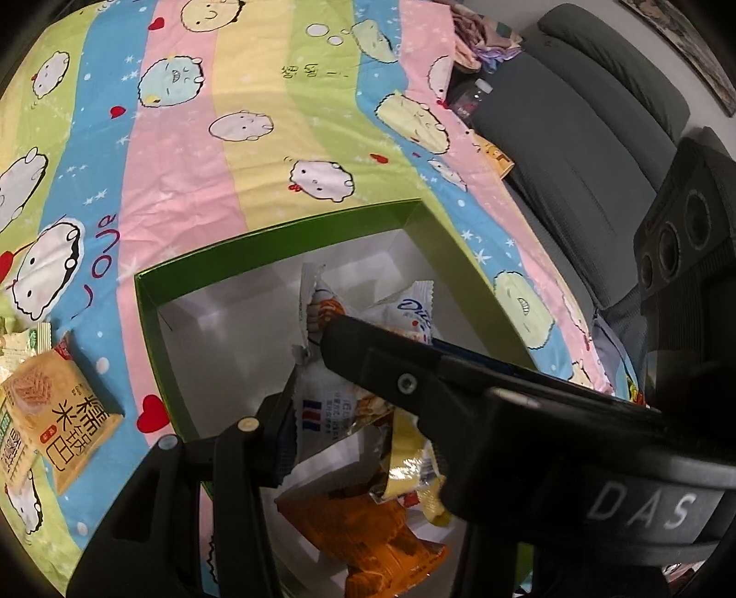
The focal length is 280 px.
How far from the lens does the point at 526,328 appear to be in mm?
316

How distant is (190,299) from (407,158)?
0.34 meters

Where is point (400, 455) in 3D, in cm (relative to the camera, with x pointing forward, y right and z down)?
(12.3, 1.5, 7.5)

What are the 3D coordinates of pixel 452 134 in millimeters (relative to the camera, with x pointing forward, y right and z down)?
(495, 174, -346)

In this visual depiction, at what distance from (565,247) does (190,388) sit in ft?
2.29

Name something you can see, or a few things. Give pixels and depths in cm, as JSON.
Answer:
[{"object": "bottle", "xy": [469, 94], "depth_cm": 47.9}, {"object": "grey sofa", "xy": [575, 138], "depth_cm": 44.3}, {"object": "yellow packet", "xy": [410, 460], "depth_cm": 12.2}, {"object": "striped cartoon cloth", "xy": [207, 138], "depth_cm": 24.7}, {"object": "white snack bag", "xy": [322, 414], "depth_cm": 9.2}, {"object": "open green box", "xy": [276, 230], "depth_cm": 15.0}]

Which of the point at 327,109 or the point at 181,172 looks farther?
the point at 327,109

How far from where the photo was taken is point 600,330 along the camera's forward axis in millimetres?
511

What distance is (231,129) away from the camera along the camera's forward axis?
266 mm

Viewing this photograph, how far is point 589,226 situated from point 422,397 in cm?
64.5

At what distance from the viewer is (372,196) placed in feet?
0.98

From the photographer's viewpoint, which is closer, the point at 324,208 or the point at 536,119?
the point at 324,208

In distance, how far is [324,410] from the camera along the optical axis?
0.09 meters

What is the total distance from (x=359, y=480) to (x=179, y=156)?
0.34 m

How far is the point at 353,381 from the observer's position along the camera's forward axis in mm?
80

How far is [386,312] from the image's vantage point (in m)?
0.11

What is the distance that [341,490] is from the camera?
14.6cm

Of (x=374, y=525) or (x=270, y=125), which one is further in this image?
(x=270, y=125)
